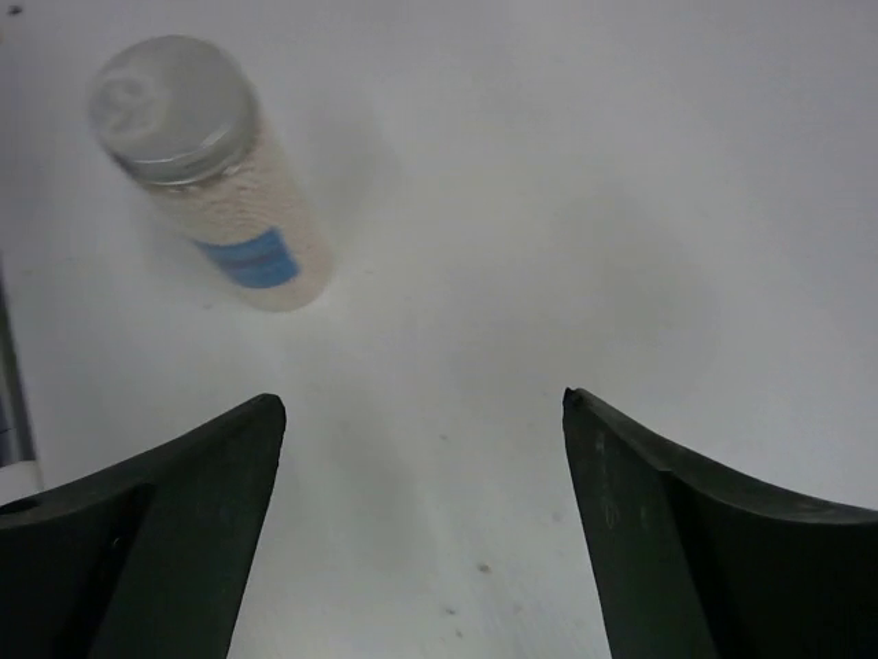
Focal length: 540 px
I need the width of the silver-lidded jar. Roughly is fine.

0.05 m

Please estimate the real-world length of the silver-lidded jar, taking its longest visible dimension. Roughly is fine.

0.15 m

